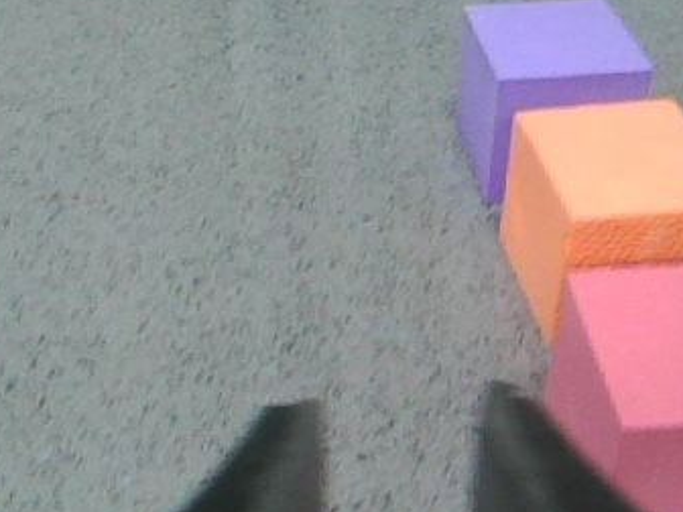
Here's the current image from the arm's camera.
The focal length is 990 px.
- Does the point at (212, 415) lie farther from the camera than the point at (433, 236)?
- no
- Check whether the point at (145, 244) lies at a greater depth than the point at (236, 90).
- no
- Is the point at (41, 189) in front of the point at (307, 317), as seen from the camera?
- no
- How far from the point at (236, 90) is the point at (307, 317)? (in m)
- I get 0.160m.
- Depth to the point at (244, 340), please. (in m)
- About 0.348m from the camera.
